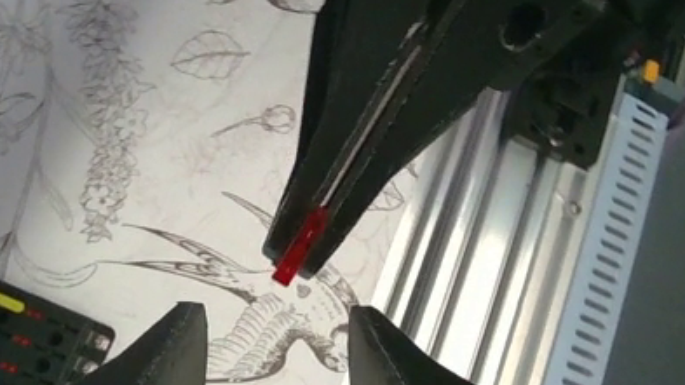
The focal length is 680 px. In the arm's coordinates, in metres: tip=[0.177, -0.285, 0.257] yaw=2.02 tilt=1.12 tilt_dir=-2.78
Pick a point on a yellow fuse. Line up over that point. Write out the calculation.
Yellow fuse: pixel (6, 302)
Spot straight below the gripper: (190, 366)
Error right in the image: about -0.097 m
Error up in the image: about 0.030 m
Image right, in the arm's axes = (cos(yaw), sin(yaw)) = (cos(2.02), sin(2.02)) = (-0.434, 0.901)
Image up, in the arm's axes = (-sin(yaw), cos(yaw)) = (-0.901, -0.434)
Move = error right * image right + error up * image up = -0.097 * (-0.434, 0.901) + 0.030 * (-0.901, -0.434) = (0.015, -0.100) m
New position = tip + move = (0.177, -0.285) + (0.015, -0.100) = (0.192, -0.385) m
Distance to move = sqrt(0.015^2 + (-0.100)^2) = 0.101 m
Lined up to begin with (within 0.02 m)? 0.101 >= 0.02, so no
